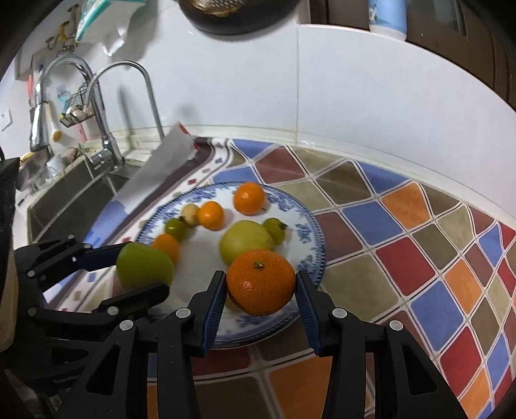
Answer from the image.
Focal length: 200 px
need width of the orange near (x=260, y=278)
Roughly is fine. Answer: Approx. 4 cm
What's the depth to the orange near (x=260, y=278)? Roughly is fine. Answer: Approx. 10 cm
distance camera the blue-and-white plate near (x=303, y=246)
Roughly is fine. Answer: Approx. 20 cm
